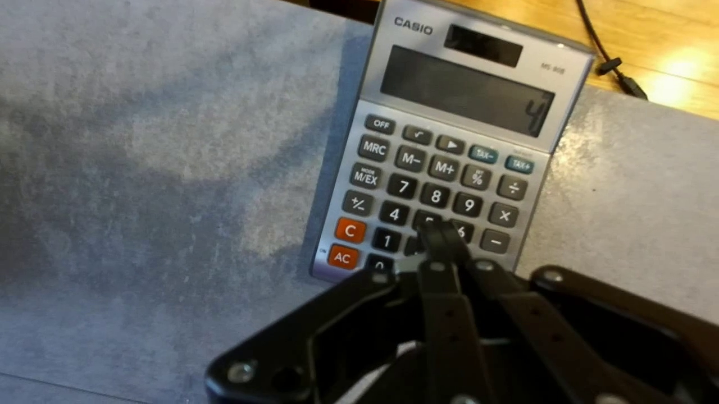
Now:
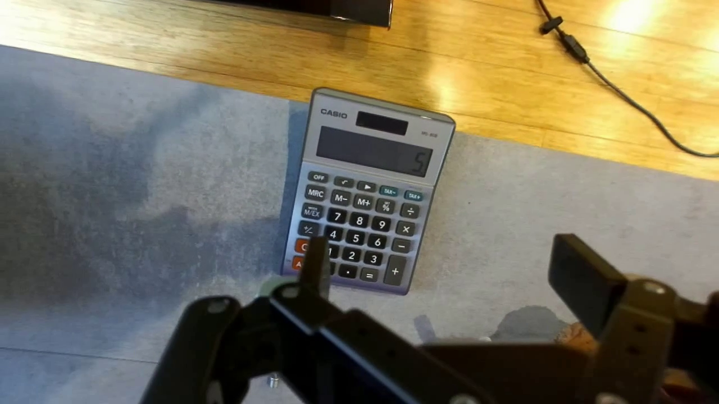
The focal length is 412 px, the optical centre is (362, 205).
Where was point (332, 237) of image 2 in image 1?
[393, 218]
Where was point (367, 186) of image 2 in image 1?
[452, 144]
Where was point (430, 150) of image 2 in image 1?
[551, 95]
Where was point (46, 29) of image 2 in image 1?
out of view
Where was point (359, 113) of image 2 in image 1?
[452, 28]
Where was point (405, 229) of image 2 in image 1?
[504, 215]
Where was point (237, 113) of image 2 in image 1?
[271, 31]
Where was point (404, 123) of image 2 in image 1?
[517, 49]
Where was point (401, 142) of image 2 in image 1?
[508, 78]
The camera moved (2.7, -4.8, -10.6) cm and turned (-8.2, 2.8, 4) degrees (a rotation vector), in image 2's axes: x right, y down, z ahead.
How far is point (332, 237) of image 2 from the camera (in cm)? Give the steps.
Same point in image 1: (393, 218)
Lens distortion: small
Corrected for the turn = (393, 218) rotated by (8.2, -2.8, -4) degrees = (372, 157)
Shift in y = 157 - 237 = -80 px
Pixels from centre = 157 - 205 = -48 px
Depth = (focal length * move down - pixels from centre * move ahead) / shift = (412 * (-4.8) - (-48) * (-10.6)) / (-80) = (-1977.6 - 508.8) / (-80) = -2486.4 / (-80) = 31.1 cm
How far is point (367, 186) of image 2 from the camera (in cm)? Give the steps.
Same point in image 1: (452, 144)
Lens distortion: small
Corrected for the turn = (452, 144) rotated by (8.2, -2.8, -4) degrees = (427, 77)
Shift in y = 77 - 186 = -109 px
Pixels from centre = 77 - 205 = -128 px
Depth = (focal length * move down - pixels from centre * move ahead) / shift = (412 * (-4.8) - (-128) * (-10.6)) / (-109) = (-1977.6 - 1356.8) / (-109) = -3334.4 / (-109) = 30.6 cm
